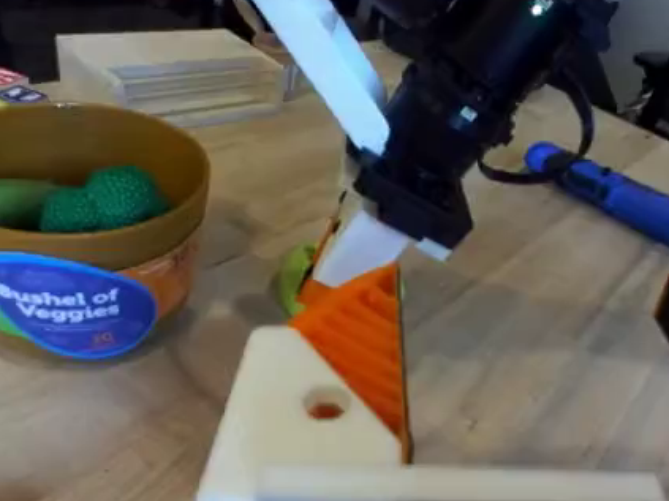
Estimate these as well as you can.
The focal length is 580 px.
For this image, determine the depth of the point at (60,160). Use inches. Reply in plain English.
The depth of the point at (60,160) is 15.3 inches.
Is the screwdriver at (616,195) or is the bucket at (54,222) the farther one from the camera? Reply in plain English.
Out of the screwdriver at (616,195) and the bucket at (54,222), the one further from the camera is the screwdriver.
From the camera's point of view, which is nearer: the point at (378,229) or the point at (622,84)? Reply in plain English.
Looking at the point at (378,229) and the point at (622,84), what sits nearer the lens is the point at (378,229).
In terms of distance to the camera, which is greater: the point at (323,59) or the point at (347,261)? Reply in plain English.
Ranking the point at (323,59) and the point at (347,261) by depth, the farther comes out as the point at (347,261).
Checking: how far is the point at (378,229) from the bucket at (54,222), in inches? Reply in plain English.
Between the point at (378,229) and the bucket at (54,222), the distance is 6.2 inches.
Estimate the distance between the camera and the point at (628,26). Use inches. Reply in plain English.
Measured from the camera, the point at (628,26) is 93.3 inches away.
